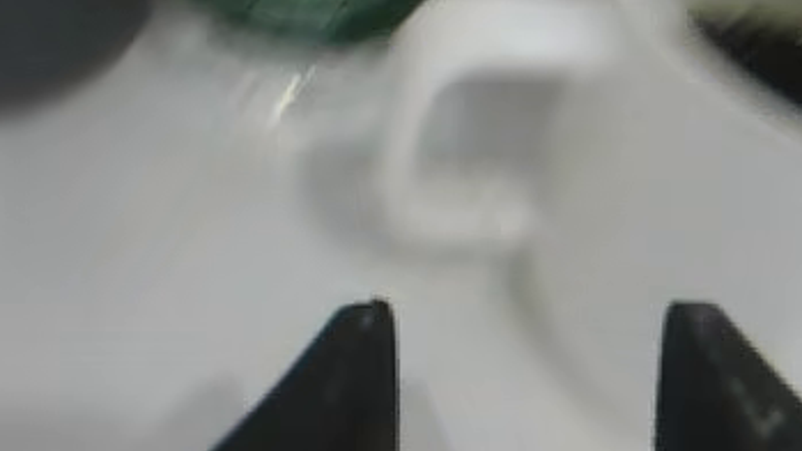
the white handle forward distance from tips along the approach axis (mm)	61
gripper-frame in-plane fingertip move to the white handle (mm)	left: 5, up: 23
